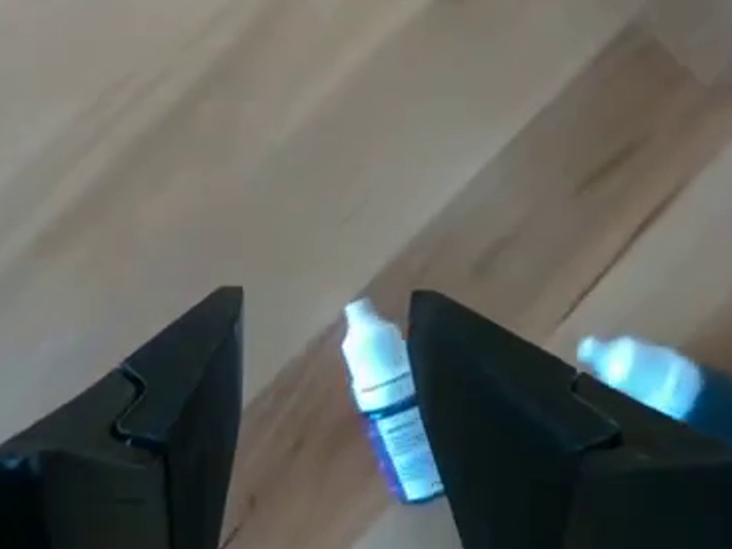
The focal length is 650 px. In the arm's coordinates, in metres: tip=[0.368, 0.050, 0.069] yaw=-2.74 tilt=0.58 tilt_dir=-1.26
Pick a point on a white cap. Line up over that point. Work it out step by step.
White cap: pixel (374, 347)
Spot straight below the gripper: (303, 336)
Gap right in the image ≈ 0.016 m
Gap up in the image ≈ -0.003 m
Image right, in the arm's axes = (cos(yaw), sin(yaw)) = (cos(-2.74), sin(-2.74)) = (-0.920, -0.391)
Image up, in the arm's axes = (-sin(yaw), cos(yaw)) = (0.391, -0.920)
Move = gap right · image right + gap up · image up = 0.016 · (-0.920, -0.391) + (-0.003) · (0.391, -0.920) = (-0.016, -0.003) m
New position = tip + move = (0.368, 0.050) + (-0.016, -0.003) = (0.352, 0.047) m
Distance to move = √((-0.016)² + (-0.003)²) = 0.016 m
Lined up to begin with (within 0.02 m)? 0.016 < 0.02, so yes
